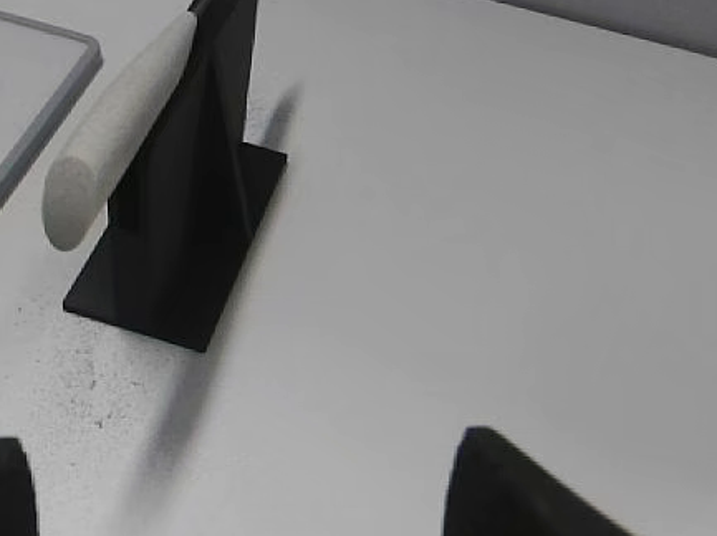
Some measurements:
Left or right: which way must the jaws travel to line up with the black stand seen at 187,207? Left
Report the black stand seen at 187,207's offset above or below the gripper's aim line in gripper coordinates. Down: 3.9 centimeters
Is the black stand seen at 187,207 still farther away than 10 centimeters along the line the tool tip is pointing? Yes
